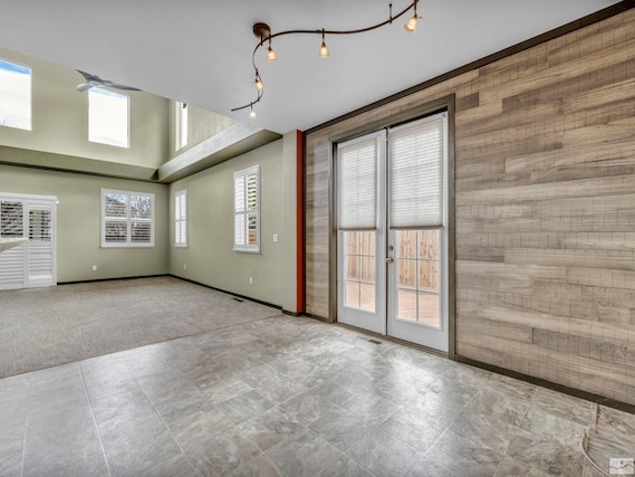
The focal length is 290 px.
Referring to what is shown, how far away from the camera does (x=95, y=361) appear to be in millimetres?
2816

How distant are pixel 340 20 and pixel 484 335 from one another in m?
2.84

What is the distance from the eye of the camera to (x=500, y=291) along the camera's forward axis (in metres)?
2.50

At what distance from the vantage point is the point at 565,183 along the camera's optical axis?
2.19m

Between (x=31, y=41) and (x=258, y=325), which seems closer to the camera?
(x=31, y=41)

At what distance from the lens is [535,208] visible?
2.33 metres

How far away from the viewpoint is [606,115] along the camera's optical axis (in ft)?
6.67

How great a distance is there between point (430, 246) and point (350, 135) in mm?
1712

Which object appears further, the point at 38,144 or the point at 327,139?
the point at 38,144

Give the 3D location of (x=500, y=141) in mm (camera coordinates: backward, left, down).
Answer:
(-2499, -1574, -833)

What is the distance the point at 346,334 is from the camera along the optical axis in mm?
3570

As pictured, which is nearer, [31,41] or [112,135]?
[31,41]

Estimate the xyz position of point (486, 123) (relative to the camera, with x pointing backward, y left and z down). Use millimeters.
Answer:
(-2584, -1498, -1019)

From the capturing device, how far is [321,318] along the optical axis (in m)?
4.09

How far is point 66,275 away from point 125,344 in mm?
5537

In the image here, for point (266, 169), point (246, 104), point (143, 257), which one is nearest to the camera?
point (246, 104)

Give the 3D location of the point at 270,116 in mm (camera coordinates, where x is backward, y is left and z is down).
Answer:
(-3880, 614, -1606)

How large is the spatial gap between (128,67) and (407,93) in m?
2.73

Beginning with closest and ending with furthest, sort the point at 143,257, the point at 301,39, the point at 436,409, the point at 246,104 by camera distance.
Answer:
the point at 436,409
the point at 301,39
the point at 246,104
the point at 143,257

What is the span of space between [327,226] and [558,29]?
284 centimetres

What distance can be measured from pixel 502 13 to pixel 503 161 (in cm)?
106

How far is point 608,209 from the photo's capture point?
79.9 inches

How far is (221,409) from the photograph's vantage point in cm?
203
